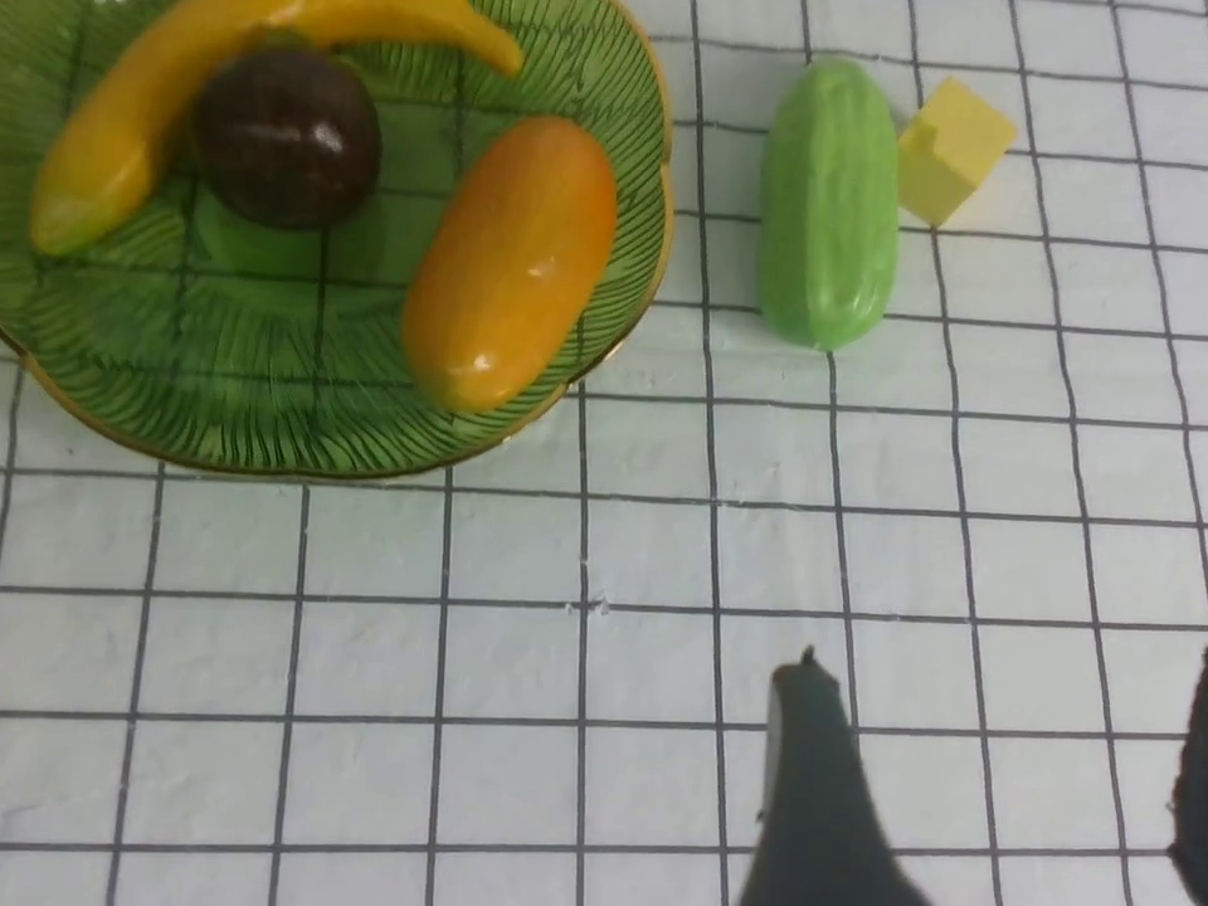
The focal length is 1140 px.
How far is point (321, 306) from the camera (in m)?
0.421
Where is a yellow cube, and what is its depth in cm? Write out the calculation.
Position in the image: (949, 149)
Endpoints: (906, 125), (984, 183)
Size in pixels = √((984 − 906)² + (183 − 125)²) = 97 px
Actual size ≈ 3.8 cm
Distance from the camera = focal length × actual size / size in pixels = 1140 × 3.8 / 97 = 44.7 cm
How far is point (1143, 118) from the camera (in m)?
0.500
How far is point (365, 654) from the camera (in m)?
0.386
